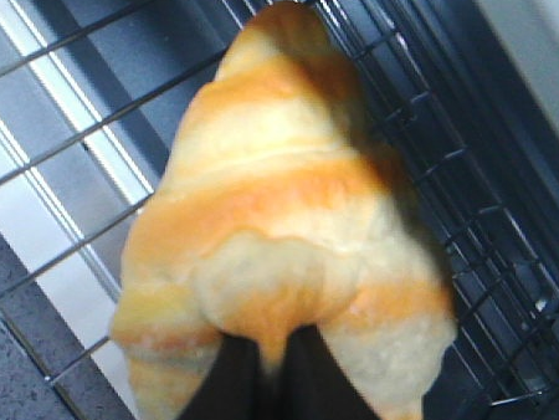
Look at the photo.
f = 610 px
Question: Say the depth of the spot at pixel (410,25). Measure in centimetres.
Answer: 30.5 cm

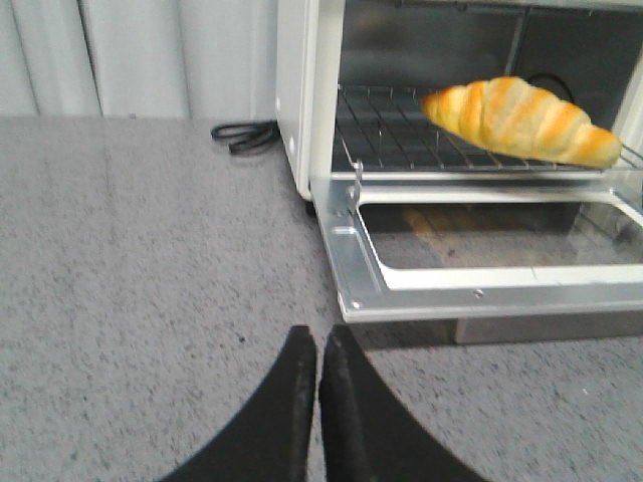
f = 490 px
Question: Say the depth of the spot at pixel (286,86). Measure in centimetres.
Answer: 46.4 cm

